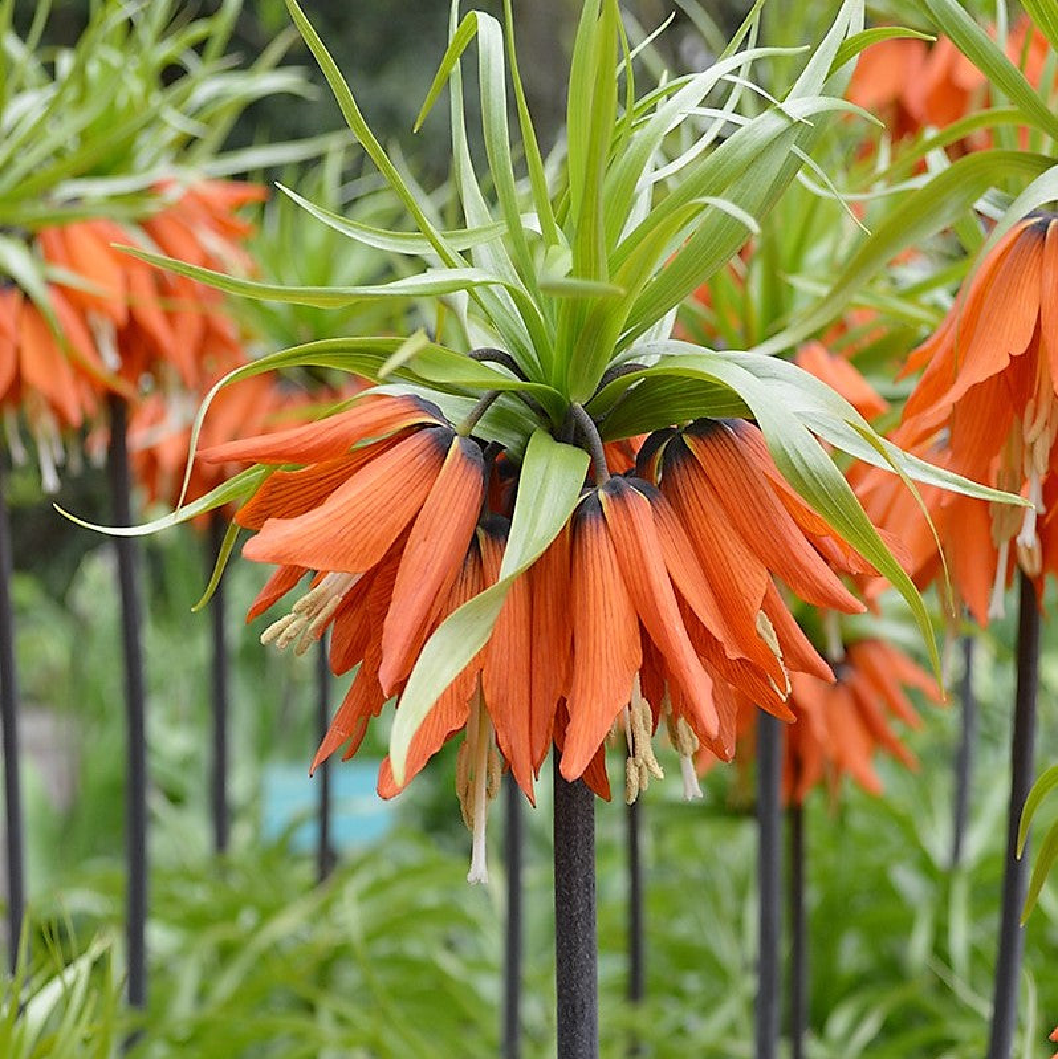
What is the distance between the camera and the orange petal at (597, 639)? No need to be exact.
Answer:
Estimated at 42 cm.
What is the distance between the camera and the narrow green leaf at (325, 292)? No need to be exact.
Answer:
Estimated at 42 cm.
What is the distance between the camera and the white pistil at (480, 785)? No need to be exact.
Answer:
Estimated at 44 cm.
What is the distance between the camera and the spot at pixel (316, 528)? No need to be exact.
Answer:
Estimated at 43 cm.
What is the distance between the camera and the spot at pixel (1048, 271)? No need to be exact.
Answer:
Estimated at 48 cm.
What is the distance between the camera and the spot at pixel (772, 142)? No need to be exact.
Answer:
Estimated at 43 cm.
